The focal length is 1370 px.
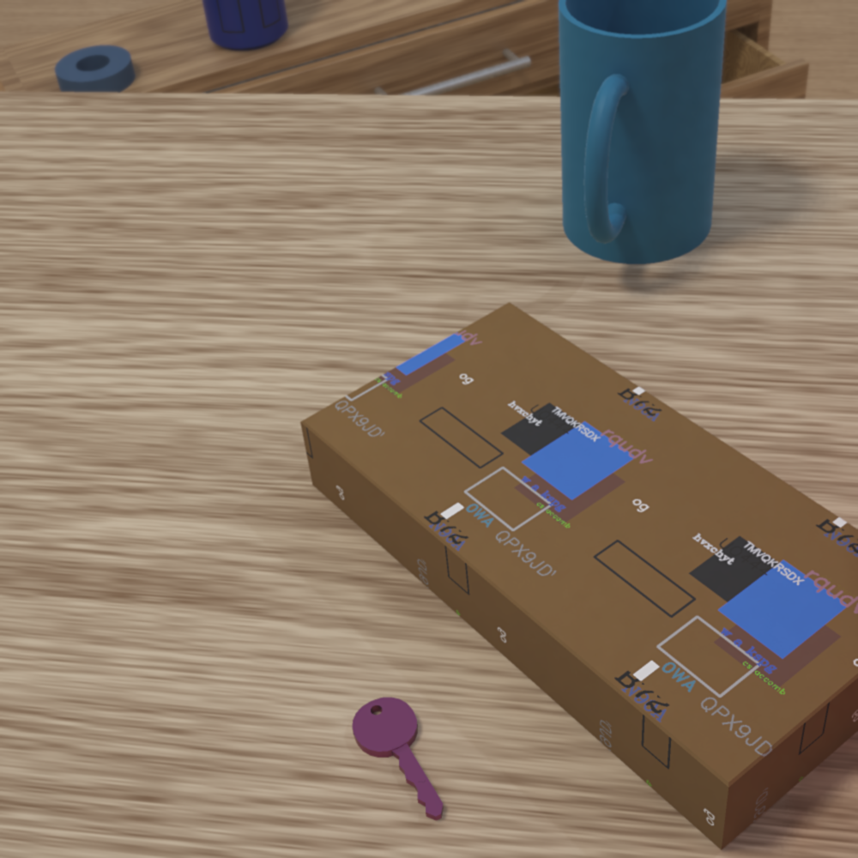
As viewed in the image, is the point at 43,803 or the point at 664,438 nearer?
the point at 43,803

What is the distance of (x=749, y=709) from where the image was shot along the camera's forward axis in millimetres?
413

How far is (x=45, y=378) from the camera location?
61.6cm

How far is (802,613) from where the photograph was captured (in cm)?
43.8

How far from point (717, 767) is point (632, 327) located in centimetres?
25.5

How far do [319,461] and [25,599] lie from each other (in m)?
0.123

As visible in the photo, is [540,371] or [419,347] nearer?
[540,371]

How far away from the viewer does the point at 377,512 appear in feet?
1.668

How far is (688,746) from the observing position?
405 mm

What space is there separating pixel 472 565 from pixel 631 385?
10.8 centimetres

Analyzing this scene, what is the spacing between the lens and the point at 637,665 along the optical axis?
16.86 inches

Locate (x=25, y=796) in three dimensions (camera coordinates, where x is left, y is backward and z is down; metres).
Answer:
(0.134, -0.453, 0.122)

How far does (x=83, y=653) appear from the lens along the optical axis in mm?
497

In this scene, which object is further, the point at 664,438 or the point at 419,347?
the point at 419,347

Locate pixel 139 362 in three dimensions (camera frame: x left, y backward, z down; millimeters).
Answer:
(131, -619, -30)

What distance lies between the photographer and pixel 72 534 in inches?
21.34

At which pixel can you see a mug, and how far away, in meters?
[648,126], 0.594 meters

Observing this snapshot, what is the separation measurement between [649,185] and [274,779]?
1.036ft
